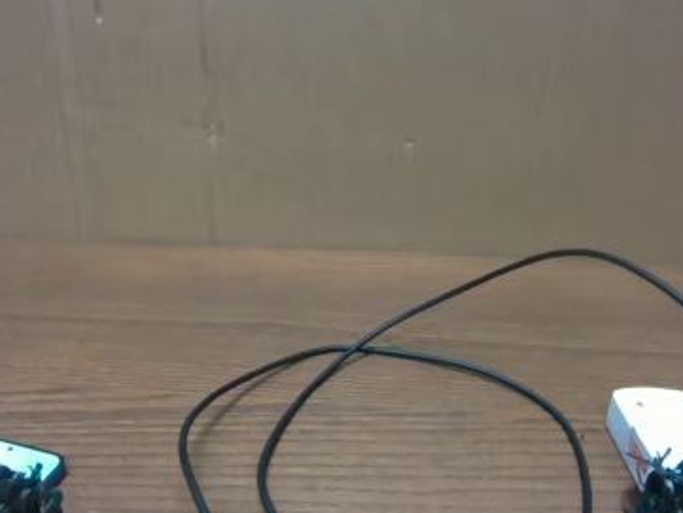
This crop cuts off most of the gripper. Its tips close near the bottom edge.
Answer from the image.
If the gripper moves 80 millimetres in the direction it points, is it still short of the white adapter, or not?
Yes.
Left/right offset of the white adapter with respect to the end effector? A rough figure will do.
165 millimetres to the right.
